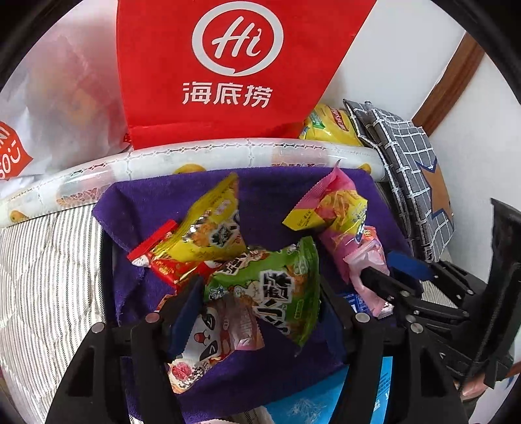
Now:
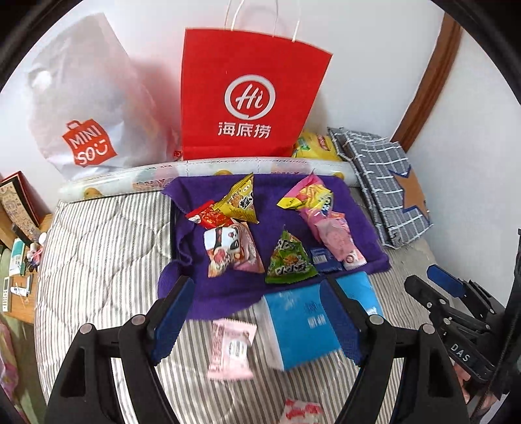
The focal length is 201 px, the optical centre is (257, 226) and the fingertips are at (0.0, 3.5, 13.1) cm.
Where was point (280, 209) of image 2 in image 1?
[289, 233]
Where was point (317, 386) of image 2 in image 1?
out of view
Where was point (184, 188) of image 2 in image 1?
[126, 201]
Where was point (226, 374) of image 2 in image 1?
out of view
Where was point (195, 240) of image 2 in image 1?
[147, 296]
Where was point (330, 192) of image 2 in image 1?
[366, 203]
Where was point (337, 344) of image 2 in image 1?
out of view
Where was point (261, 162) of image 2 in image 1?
[255, 148]
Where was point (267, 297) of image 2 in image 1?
[271, 409]
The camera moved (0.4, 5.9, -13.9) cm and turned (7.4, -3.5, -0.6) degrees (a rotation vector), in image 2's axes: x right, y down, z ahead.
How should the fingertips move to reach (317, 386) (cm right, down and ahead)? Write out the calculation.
In image 1: out of view, so can't triangulate
Estimated depth ≈ 19.5 cm
Right of the camera ≈ 8.0 cm
Down from the camera ≈ 21.4 cm
Offset = (right, down, depth) - fingertips = (8.0, 21.4, 19.5) - (0.0, 3.5, 13.1) = (8.0, 17.9, 6.4) cm
Is that point where the fingertips would close? no
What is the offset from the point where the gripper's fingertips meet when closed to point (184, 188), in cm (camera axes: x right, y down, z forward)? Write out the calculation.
In image 1: (126, 201)
Lens distortion: too large to triangulate
Estimated depth ≈ 30.8 cm
Right of the camera ≈ -12.0 cm
Down from the camera ≈ -6.2 cm
Offset = (right, down, depth) - fingertips = (-12.0, -6.2, 30.8) - (0.0, 3.5, 13.1) = (-12.0, -9.7, 17.7) cm
Is that point where the fingertips would close? no
